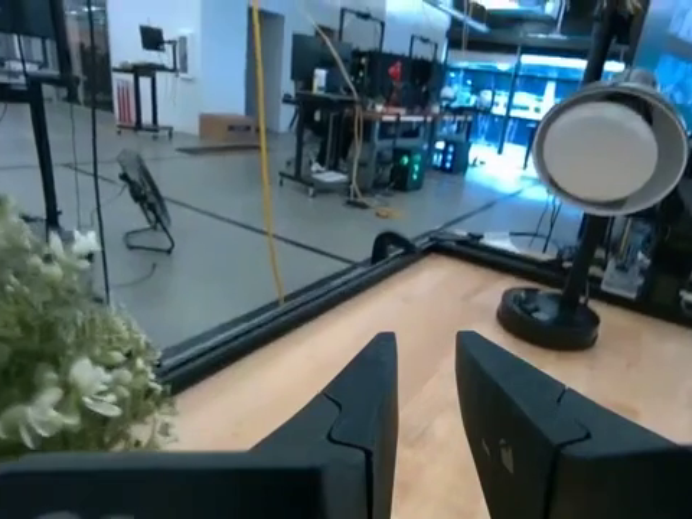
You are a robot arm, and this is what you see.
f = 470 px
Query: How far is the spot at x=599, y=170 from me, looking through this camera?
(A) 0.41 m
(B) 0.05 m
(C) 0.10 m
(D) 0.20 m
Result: A
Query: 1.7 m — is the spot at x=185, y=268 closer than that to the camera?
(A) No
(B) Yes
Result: A
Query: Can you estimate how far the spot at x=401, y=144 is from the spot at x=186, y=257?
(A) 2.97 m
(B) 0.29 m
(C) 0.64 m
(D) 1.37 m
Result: A
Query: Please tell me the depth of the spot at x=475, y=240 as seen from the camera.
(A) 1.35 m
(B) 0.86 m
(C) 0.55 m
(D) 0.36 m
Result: B
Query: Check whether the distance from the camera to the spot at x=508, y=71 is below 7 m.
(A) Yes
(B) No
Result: A
